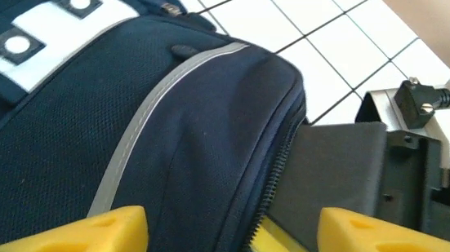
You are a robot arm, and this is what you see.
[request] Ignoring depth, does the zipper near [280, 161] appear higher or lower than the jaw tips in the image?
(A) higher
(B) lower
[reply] (A)
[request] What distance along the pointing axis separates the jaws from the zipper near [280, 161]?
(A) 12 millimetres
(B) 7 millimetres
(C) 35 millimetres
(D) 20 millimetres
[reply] (C)
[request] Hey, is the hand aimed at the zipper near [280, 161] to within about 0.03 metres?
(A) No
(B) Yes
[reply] (B)
